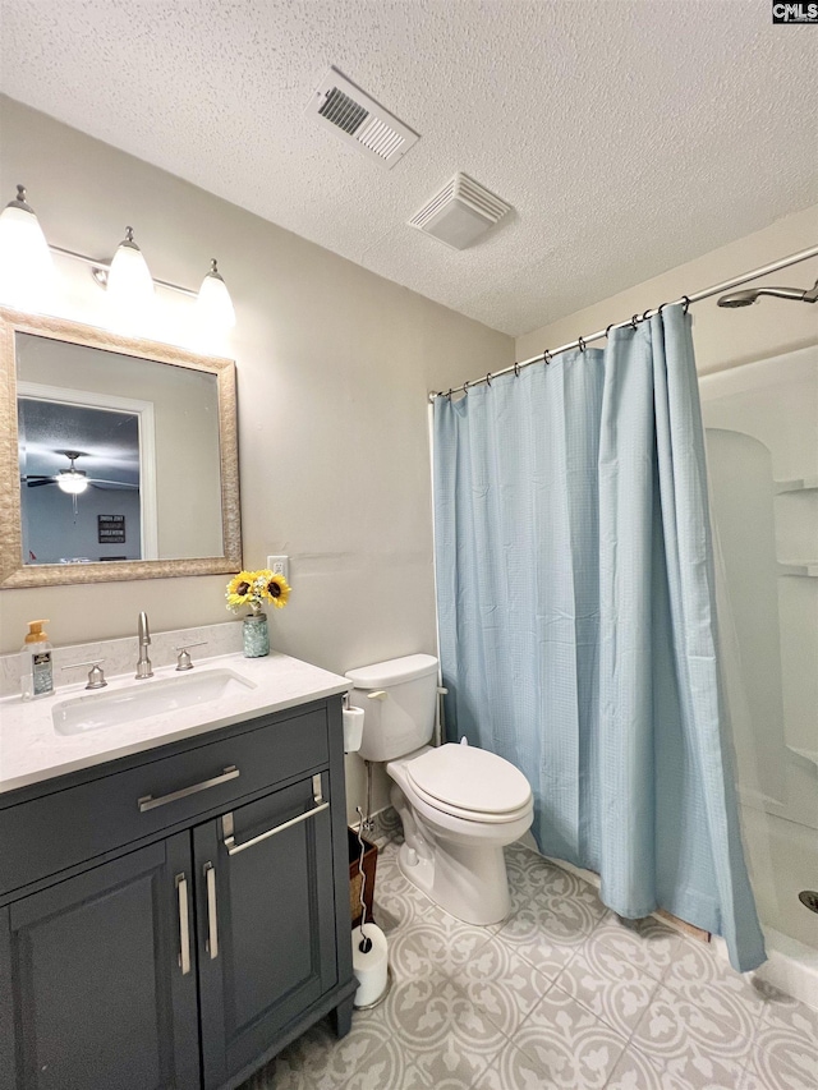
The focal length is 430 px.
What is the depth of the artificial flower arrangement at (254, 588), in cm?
137.2
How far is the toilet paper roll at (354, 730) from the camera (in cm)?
117.6
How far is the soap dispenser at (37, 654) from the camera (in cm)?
104.6
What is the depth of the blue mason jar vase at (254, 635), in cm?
138.1
